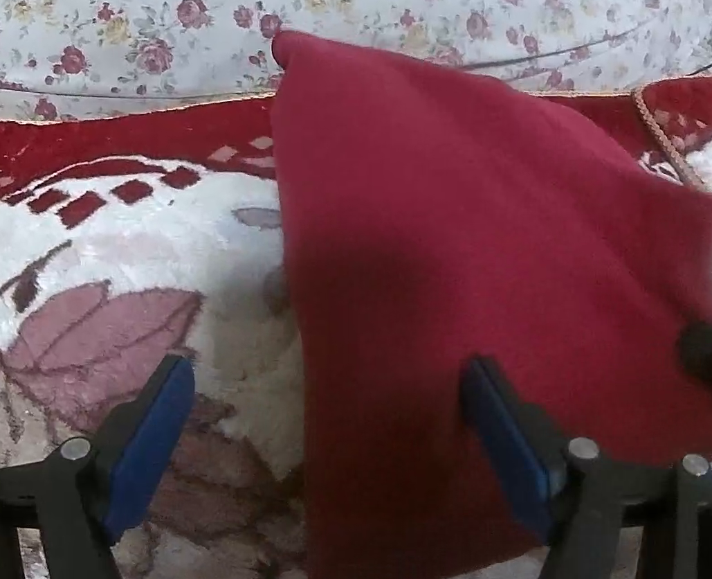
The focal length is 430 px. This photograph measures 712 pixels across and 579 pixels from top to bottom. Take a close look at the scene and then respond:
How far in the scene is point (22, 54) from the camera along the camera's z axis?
23.8cm

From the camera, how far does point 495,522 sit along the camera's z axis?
10.8 centimetres

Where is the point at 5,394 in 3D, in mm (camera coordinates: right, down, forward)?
(-143, 49, 128)

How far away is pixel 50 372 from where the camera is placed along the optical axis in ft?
0.457

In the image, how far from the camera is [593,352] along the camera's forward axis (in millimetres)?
134

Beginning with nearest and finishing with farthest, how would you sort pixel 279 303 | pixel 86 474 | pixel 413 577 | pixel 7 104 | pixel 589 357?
1. pixel 86 474
2. pixel 413 577
3. pixel 589 357
4. pixel 279 303
5. pixel 7 104

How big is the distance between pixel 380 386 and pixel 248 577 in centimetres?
7.7

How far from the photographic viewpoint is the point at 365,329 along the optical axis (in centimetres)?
12.8

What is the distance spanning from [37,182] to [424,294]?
10.20 inches

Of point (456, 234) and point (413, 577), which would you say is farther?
point (456, 234)

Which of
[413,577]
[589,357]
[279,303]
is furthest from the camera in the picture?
[279,303]

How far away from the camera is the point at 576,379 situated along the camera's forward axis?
0.128 metres

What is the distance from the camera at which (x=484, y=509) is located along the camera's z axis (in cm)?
10.9

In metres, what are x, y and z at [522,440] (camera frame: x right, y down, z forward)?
(0.035, 0.032, 0.080)

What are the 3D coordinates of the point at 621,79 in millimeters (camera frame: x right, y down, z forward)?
(346, -254, 416)

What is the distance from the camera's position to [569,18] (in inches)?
14.20

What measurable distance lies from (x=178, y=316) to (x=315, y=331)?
0.235 ft

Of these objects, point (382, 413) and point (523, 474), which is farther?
point (382, 413)

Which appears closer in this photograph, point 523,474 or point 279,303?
point 523,474

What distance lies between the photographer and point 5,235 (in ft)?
0.597

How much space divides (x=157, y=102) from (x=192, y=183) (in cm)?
14.2

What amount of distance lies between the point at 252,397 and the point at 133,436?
76mm

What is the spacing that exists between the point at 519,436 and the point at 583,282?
89 millimetres
